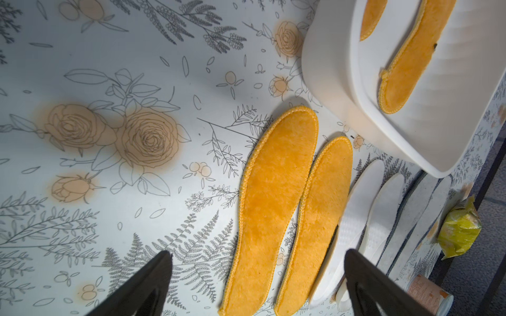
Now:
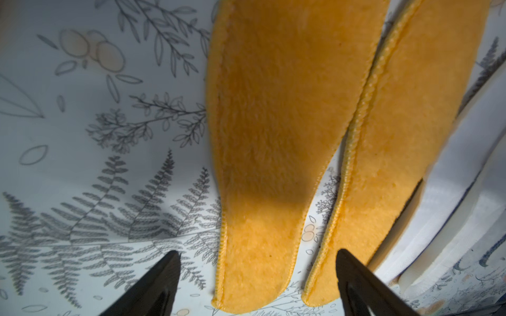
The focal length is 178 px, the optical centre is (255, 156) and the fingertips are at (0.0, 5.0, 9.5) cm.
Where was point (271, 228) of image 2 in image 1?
[261, 254]
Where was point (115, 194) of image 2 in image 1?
[185, 234]
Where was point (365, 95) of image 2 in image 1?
[307, 184]
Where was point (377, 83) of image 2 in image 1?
[312, 180]
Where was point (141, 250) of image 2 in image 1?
[186, 270]
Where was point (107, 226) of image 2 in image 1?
[174, 254]
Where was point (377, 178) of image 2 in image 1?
[315, 224]
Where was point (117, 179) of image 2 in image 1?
[189, 225]
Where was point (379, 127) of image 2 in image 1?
[314, 198]
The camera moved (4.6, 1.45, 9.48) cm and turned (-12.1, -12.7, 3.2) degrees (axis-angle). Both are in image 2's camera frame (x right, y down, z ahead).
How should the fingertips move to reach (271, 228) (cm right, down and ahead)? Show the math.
Match in image 1: (261, 254)
Lens distortion: small
With the camera's turn undone = (261, 254) rotated by (12.1, 12.7, -3.2) degrees = (304, 210)
Parallax in x = 304 - 271 = 33 px
Pixels from centre = 304 - 255 = 49 px
Depth = (focal length * move right - pixels from centre * move ahead) / parallax = (178 * 4.6 - 49 * 9.48) / 33 = (818.8 - 464.52) / 33 = 354.28 / 33 = 10.7 cm
Right of the camera ~ 0.9 cm
Down from the camera ~ 4.1 cm
Offset = (right, down, depth) - fingertips = (0.9, 4.1, 10.7) - (0.0, 5.0, 9.5) = (0.9, -0.9, 1.2) cm
Between the fingers? maybe
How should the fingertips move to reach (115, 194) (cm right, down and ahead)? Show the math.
Match in image 1: (185, 234)
Lens distortion: small
With the camera's turn undone = (185, 234) rotated by (12.1, 12.7, -3.2) degrees = (233, 192)
Parallax in x = 233 - 115 = 118 px
Pixels from centre = 233 - 255 = -22 px
Depth = (focal length * move right - pixels from centre * move ahead) / parallax = (178 * 4.6 - (-22) * 9.48) / 118 = (818.8 - (-208.56)) / 118 = 1027.36 / 118 = 8.7 cm
Right of the camera = (x - centre x) * depth / focal length = (115 - 255) * 8.7 / 178 = -6.8 cm
Down from the camera = (y - centre y) * depth / focal length = (194 - 156) * 8.7 / 178 = 1.9 cm
Offset = (right, down, depth) - fingertips = (-6.8, 1.9, 8.7) - (0.0, 5.0, 9.5) = (-6.8, -3.1, -0.8) cm
Between the fingers? no
